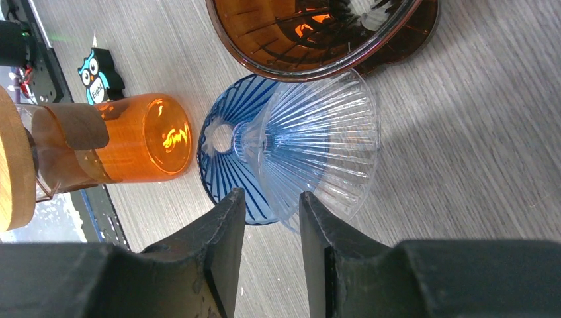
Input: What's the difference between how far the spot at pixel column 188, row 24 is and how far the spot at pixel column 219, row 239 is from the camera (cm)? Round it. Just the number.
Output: 17
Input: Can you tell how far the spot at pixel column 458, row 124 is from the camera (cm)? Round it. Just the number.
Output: 16
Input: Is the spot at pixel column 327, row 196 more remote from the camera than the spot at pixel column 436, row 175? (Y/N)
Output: Y
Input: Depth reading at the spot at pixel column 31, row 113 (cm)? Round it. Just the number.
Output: 19
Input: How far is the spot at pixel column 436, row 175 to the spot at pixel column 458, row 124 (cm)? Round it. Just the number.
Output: 3
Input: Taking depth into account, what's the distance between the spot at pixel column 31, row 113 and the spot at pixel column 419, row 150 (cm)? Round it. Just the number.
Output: 25
